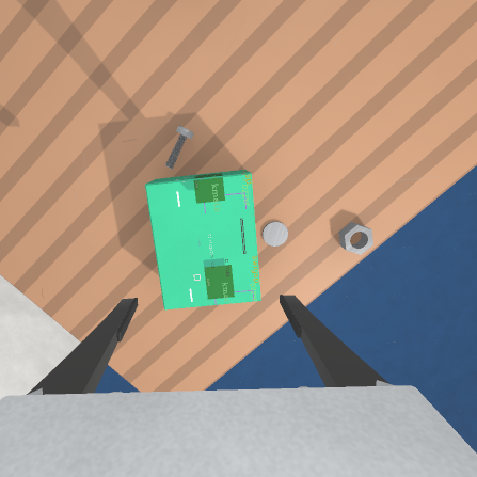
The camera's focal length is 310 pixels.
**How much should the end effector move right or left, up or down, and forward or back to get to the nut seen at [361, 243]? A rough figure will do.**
right 11 cm, up 1 cm and forward 8 cm

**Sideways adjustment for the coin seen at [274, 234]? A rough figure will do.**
right 5 cm

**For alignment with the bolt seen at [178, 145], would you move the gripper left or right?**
left

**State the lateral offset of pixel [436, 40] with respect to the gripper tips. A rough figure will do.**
right 15 cm

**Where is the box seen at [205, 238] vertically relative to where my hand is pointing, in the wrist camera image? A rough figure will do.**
up 2 cm

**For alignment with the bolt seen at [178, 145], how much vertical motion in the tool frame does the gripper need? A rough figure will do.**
up 7 cm

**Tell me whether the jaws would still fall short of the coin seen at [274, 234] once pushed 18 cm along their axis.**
nope

